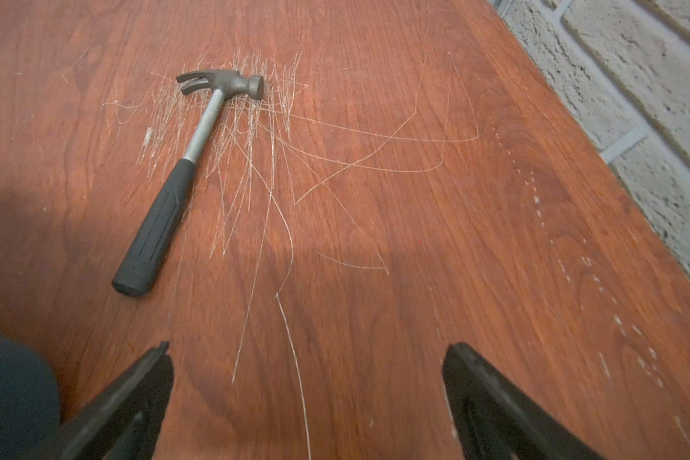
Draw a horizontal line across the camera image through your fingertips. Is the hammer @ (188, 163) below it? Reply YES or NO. NO
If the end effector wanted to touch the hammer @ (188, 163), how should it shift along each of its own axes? 3.1 inches to the left, 1.1 inches up, 4.0 inches forward
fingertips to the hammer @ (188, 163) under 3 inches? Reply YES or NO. NO
